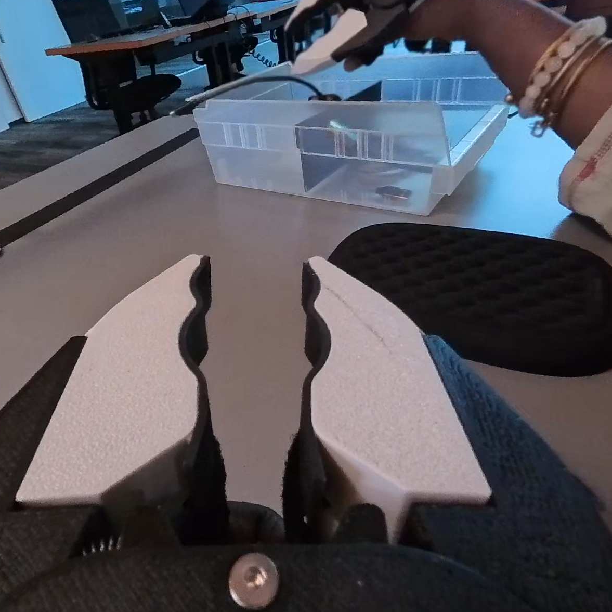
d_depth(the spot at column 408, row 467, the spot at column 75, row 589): 2 centimetres
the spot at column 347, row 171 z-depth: 41 centimetres
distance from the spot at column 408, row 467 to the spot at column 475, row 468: 1 centimetre
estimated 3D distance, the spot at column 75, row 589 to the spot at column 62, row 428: 3 centimetres
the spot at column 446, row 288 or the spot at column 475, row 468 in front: the spot at column 475, row 468
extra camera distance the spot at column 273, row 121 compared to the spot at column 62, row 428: 34 centimetres
